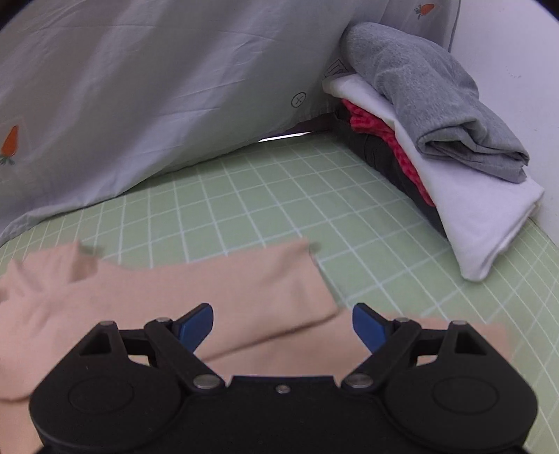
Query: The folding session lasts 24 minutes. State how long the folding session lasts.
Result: 24 minutes
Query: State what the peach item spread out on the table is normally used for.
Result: It is normally worn as clothing.
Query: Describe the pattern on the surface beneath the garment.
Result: Pale lines on green
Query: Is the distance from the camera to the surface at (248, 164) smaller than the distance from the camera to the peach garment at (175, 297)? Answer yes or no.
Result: No.
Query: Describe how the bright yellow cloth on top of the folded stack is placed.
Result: It's grey, not yellow; it's folded.
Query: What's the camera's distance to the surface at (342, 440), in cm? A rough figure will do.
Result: Roughly 4 cm.
